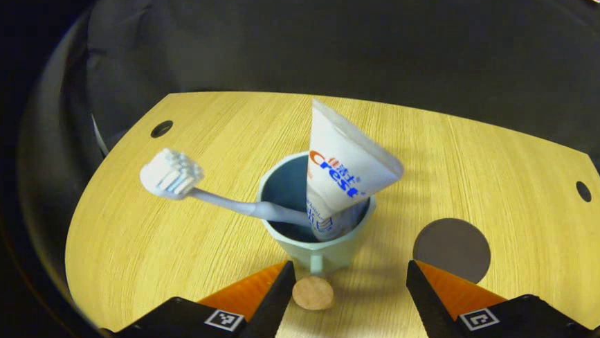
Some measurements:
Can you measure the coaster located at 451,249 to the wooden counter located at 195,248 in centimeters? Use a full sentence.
Measured in 3D, the distance from the coaster located at 451,249 to the wooden counter located at 195,248 is 30.1 centimetres.
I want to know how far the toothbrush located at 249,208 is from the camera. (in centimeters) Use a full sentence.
The toothbrush located at 249,208 sits 12.7 centimetres from the camera.
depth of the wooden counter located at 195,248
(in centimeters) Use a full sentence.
The z-distance from the camera to the wooden counter located at 195,248 is 24.0 centimetres.
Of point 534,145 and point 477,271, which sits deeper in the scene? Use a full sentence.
For point 534,145 versus point 477,271, the deeper object is point 534,145.
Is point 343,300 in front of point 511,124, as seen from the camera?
yes
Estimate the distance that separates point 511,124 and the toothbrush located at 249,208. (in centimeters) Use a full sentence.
Going straight from point 511,124 to the toothbrush located at 249,208 covers 44.7 centimetres.
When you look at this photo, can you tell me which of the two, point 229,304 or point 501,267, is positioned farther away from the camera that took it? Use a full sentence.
From the camera's viewpoint, the farther of point 229,304 and point 501,267 is point 501,267.
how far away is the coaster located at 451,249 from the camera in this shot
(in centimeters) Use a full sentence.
As far as I can tell, the coaster located at 451,249 is 18.4 centimetres from the camera.
